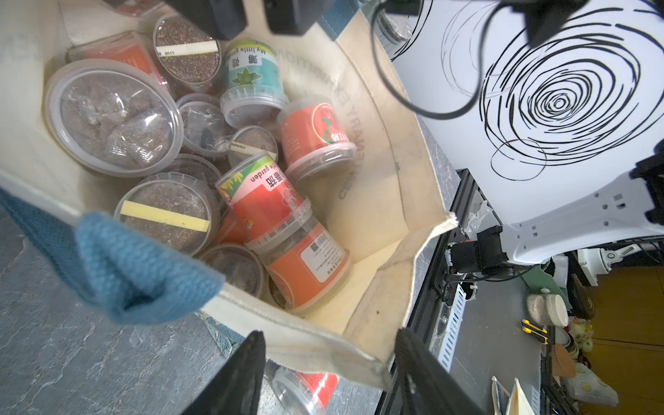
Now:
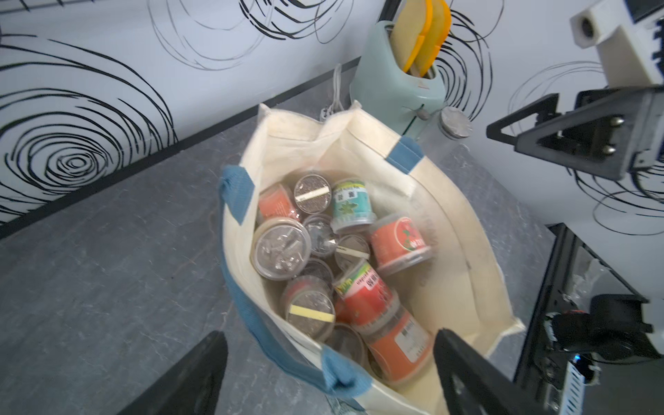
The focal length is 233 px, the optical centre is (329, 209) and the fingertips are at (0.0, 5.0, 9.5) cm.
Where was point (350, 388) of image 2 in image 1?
[157, 299]
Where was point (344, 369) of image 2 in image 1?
[146, 260]
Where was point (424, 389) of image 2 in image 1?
[333, 310]
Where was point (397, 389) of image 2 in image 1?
[299, 314]
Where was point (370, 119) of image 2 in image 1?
out of view
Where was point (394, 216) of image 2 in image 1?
[312, 100]
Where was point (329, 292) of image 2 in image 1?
[208, 194]
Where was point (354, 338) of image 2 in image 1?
[251, 263]
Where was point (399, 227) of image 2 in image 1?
[318, 113]
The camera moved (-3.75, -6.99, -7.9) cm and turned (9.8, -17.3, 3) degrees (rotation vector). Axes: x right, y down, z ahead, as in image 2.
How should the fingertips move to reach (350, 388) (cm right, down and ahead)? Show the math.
Same point in image 1: (157, 299)
Lens distortion: small
Corrected for the turn = (157, 299) rotated by (-9.8, 17.3, -3) degrees = (245, 337)
Parallax in x = 245 − 350 = -105 px
Pixels from centre = 245 − 329 = -84 px
Depth = (focal length × move right − pixels from centre × move ahead) / parallax = (233 × (-3.75) − (-84) × (-7.9)) / (-105) = (-873.75 − 663.6) / (-105) = -1537.35 / (-105) = 14.6 cm
Right of the camera ≈ 1.3 cm
Down from the camera ≈ 10.5 cm
From the fingertips = (right, down, depth) − fingertips = (1.3, 10.5, 14.6) − (0.0, 5.0, 9.5) = (1.3, 5.5, 5.1) cm
If I closed now, would that point be between the fingertips? no
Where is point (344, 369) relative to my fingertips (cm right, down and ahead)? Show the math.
Same point in image 1: (146, 260)
Lens distortion: small
Corrected for the turn = (146, 260) rotated by (-9.8, 17.3, -3) degrees = (238, 299)
Parallax in x = 238 − 344 = -106 px
Pixels from centre = 238 − 329 = -91 px
Depth = (focal length × move right − pixels from centre × move ahead) / parallax = (233 × (-3.75) − (-91) × (-7.9)) / (-106) = (-873.75 − 718.9) / (-106) = -1592.65 / (-106) = 15.0 cm
Right of the camera ≈ 1.0 cm
Down from the camera ≈ 9.6 cm
From the fingertips = (right, down, depth) − fingertips = (1.0, 9.6, 15.0) − (0.0, 5.0, 9.5) = (1.0, 4.6, 5.5) cm
If I closed now, would that point be between the fingertips? no
